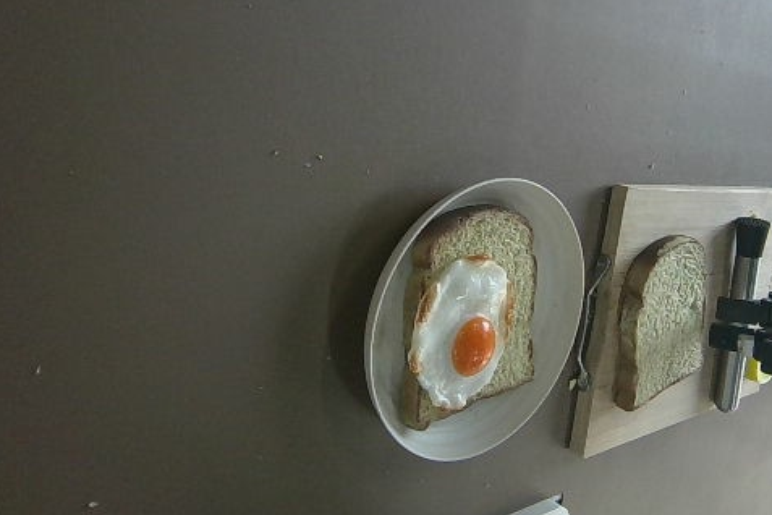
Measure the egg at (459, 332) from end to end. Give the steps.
Real size ≈ 10.2 cm
Opposite edges: (446, 407), (473, 257)
Size in pixels = √((473 − 446)² + (407 − 257)²) = 152 px
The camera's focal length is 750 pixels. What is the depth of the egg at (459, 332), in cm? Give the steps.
Depth = focal length × real size ÷ size in pixels = 750 × 10.2 ÷ 152 = 50.3 cm
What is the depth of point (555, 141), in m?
0.57
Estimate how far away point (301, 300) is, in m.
0.44
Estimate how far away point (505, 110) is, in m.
0.53
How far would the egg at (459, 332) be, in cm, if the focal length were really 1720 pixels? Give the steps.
Depth = focal length × real size ÷ size in pixels = 1720 × 10.2 ÷ 152 = 115.4 cm
